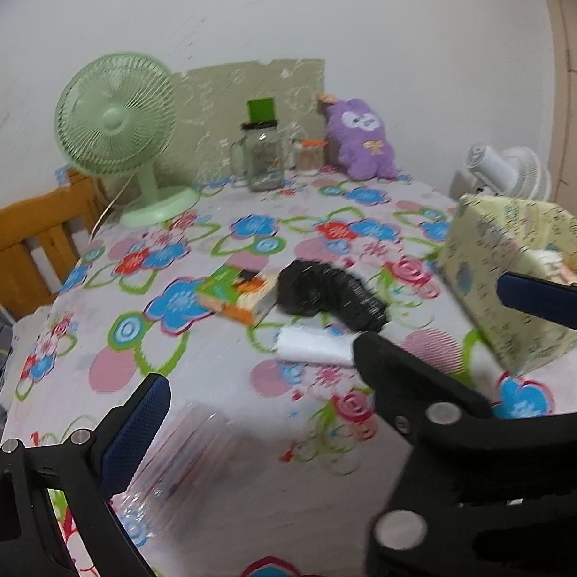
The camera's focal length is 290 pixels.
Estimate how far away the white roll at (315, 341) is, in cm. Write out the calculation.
Actual size ~ 2.8 cm
Opposite edges: (313, 363), (317, 329)
Size in pixels = sqrt((317 - 313)**2 + (363 - 329)**2) = 34 px
Depth = focal length * actual size / size in pixels = 290 * 2.8 / 34 = 23.9 cm
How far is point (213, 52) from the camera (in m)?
0.45
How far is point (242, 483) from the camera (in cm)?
15.7
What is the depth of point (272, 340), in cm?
25.3
